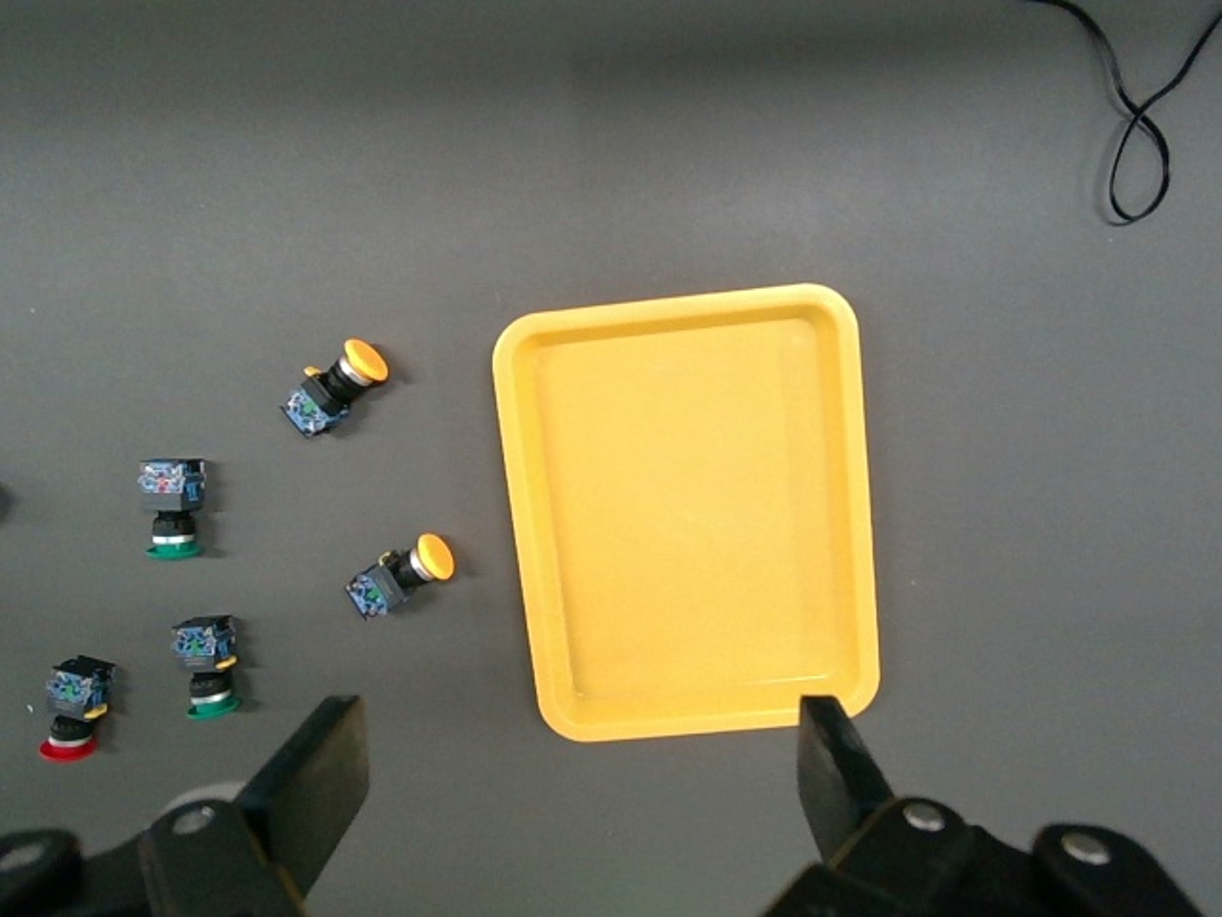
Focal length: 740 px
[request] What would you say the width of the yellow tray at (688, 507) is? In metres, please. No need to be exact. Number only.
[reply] 0.27
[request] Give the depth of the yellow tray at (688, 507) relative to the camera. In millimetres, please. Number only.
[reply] 579
